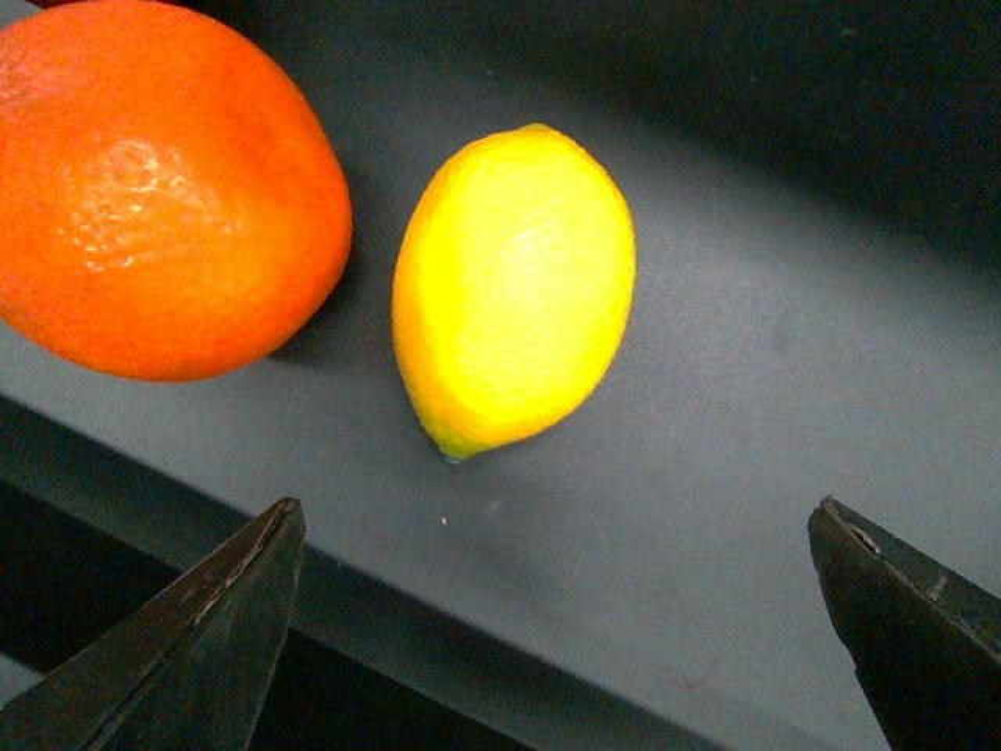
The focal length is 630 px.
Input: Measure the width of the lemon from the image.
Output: about 6 centimetres
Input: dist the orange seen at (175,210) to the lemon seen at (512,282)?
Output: about 7 centimetres
